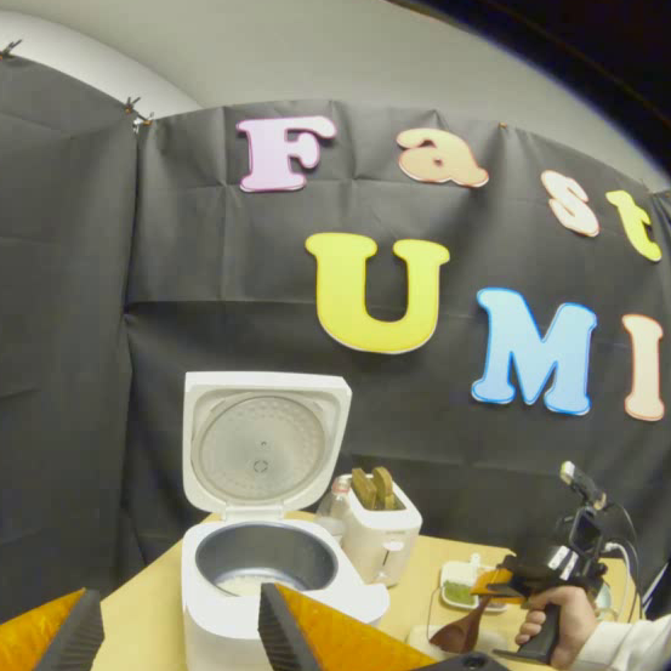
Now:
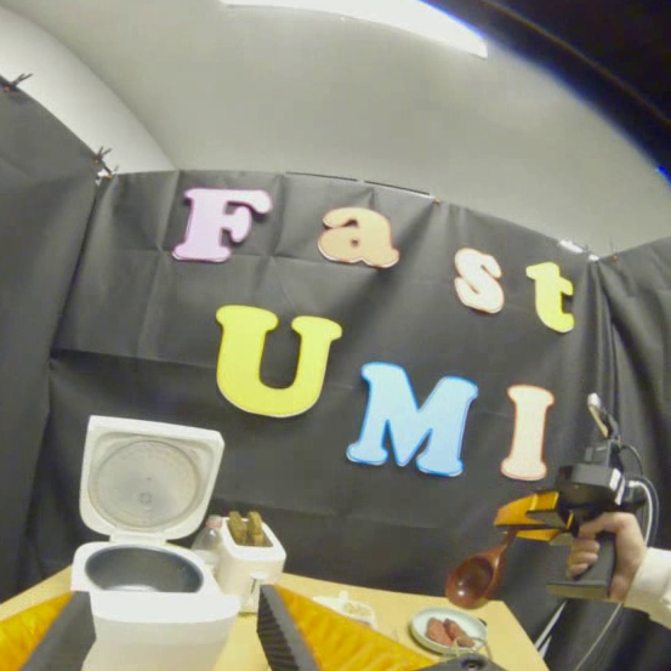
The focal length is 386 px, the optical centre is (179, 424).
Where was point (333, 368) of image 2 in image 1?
[446, 295]
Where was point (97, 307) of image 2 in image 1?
[167, 252]
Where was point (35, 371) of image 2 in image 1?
[110, 330]
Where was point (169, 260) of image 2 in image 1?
[237, 194]
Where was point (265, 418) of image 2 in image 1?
[379, 355]
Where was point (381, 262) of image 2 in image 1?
[472, 182]
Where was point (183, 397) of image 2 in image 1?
[286, 338]
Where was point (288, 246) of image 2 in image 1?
[367, 169]
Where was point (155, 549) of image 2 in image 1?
[275, 524]
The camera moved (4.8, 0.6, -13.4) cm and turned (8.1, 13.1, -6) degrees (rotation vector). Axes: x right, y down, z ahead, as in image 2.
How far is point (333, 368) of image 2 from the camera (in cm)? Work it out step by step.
Same point in image 1: (446, 295)
Lens distortion: too large to triangulate
Estimated depth ~ 101.6 cm
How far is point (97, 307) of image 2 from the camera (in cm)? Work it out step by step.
Same point in image 1: (167, 252)
Lens distortion: too large to triangulate
Estimated depth ~ 123.0 cm
